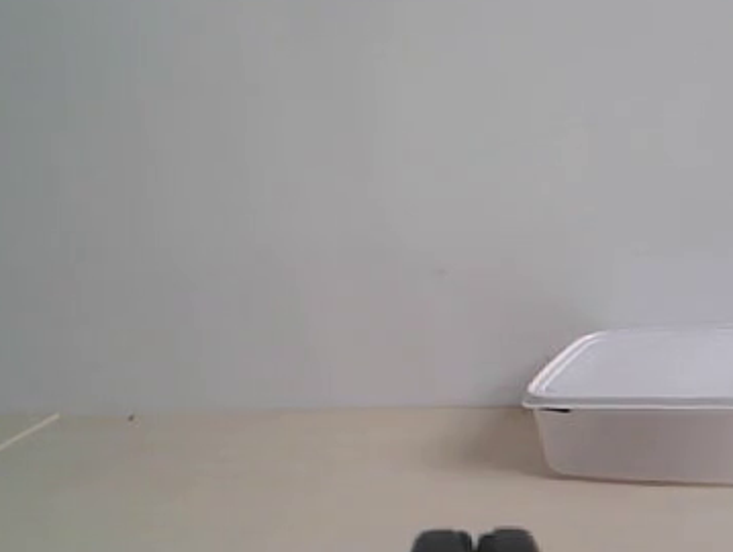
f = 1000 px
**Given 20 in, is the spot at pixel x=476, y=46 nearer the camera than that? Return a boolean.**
false

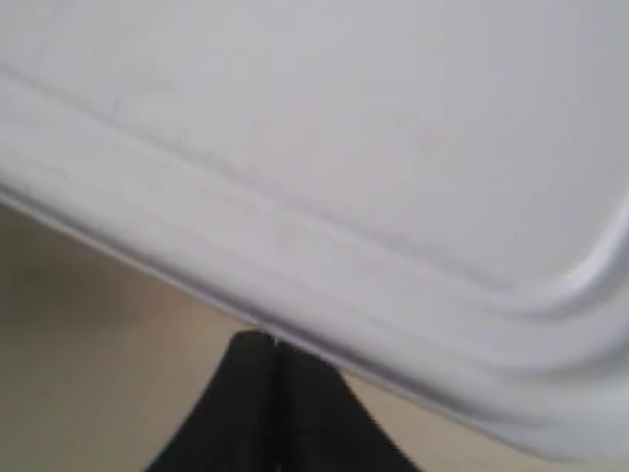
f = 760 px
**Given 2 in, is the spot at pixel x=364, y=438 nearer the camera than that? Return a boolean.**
false

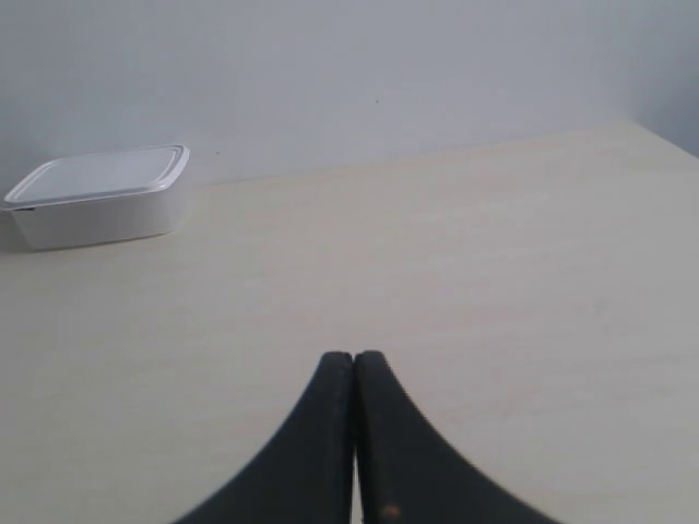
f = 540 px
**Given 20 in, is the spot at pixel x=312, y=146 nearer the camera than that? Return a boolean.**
false

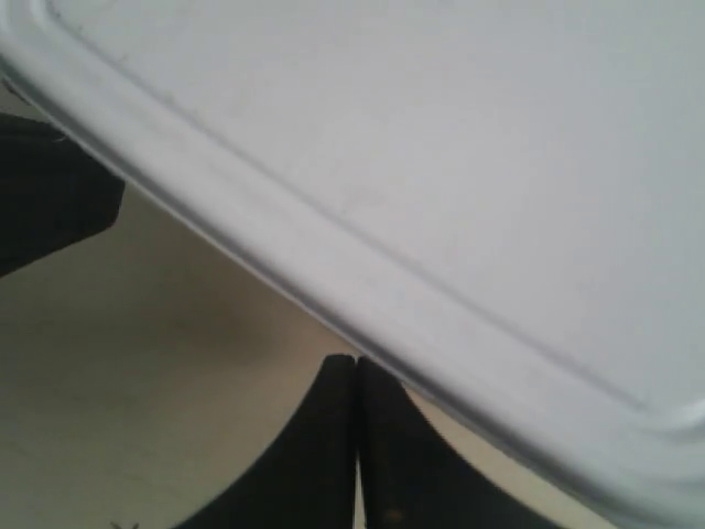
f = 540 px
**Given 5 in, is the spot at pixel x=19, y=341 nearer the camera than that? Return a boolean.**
false

